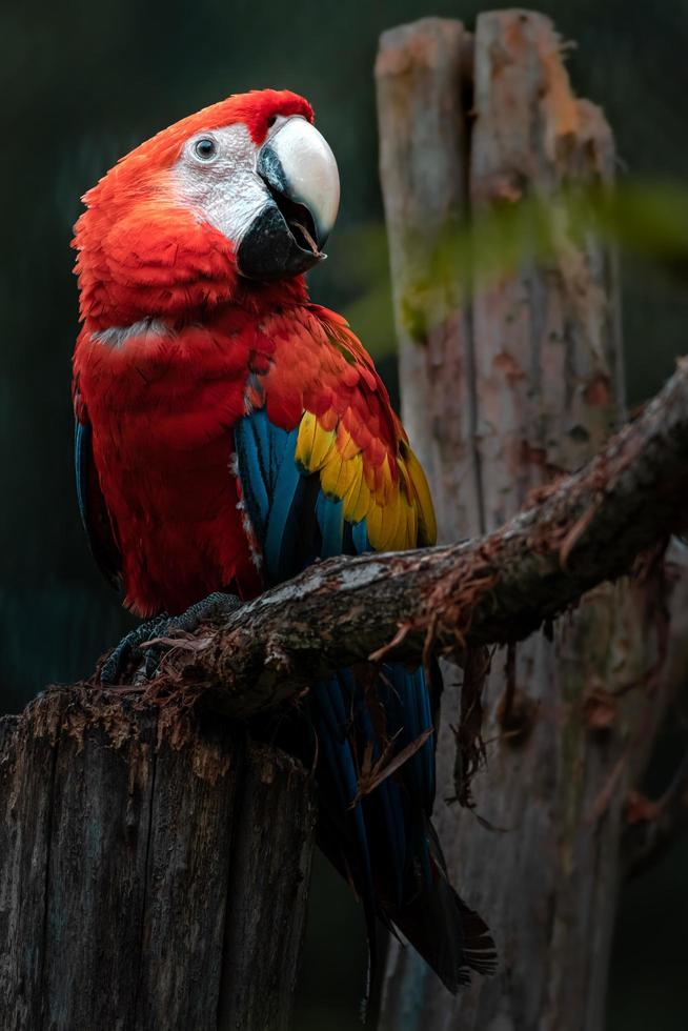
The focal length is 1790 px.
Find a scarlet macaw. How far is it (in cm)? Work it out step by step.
Location: (257, 456)
Edges: (162, 134), (452, 986)
Size in pixels = sqrt((452 - 162)^2 + (986 - 134)^2) = 900 px
Real size ≈ 54.0 cm
Distance from the camera = focal length * real size / size in pixels = 1790 * 54.0 / 900 = 107.4 cm
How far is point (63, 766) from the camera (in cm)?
94.0
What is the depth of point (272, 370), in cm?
106.3
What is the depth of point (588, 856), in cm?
133.8
